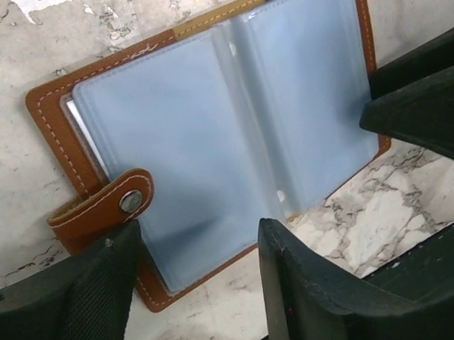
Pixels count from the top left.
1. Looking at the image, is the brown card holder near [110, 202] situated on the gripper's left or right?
Left, that's it.
